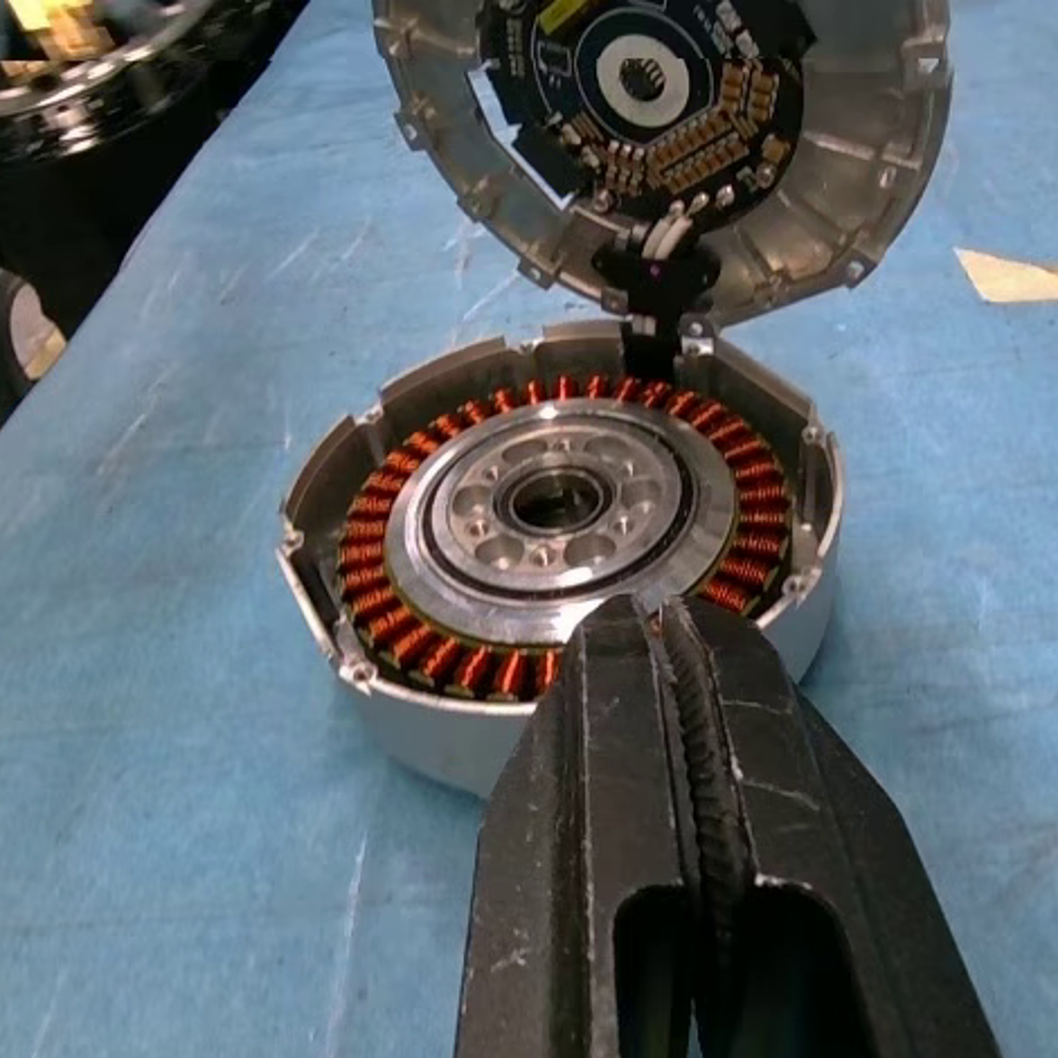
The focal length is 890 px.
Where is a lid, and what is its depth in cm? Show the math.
Pixel: (759, 129)
Edge pixels: (435, 162), (933, 162)
Size in pixels = 933 - 435 = 498 px
Real size ≈ 7.7 cm
Distance from the camera = focal length × real size / size in pixels = 890 × 7.7 / 498 = 13.8 cm
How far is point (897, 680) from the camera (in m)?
0.152
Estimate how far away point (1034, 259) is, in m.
0.228
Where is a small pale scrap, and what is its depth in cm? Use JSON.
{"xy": [1000, 280], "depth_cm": 22.4}
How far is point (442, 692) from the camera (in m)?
0.124
